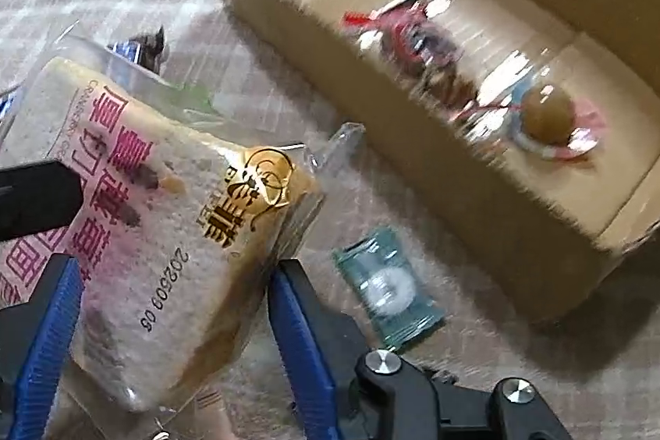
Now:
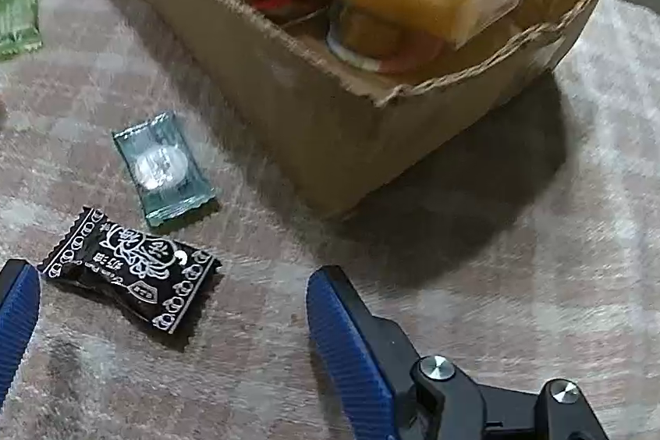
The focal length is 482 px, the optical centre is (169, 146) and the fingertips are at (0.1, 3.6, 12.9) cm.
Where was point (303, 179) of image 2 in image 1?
[517, 289]
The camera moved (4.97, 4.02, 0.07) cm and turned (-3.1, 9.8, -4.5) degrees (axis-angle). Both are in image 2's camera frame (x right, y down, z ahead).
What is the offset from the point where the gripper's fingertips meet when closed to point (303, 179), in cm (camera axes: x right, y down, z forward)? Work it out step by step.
Same point in image 1: (517, 289)
Lens distortion: too large to triangulate
Estimated depth ≈ 14.8 cm
Right of the camera ≈ 4.3 cm
Down from the camera ≈ 1.0 cm
From the fingertips = (right, down, depth) - fingertips = (4.3, 1.0, 14.8) - (0.1, 3.6, 12.9) = (4.2, -2.6, 1.9) cm
Between the fingers? no
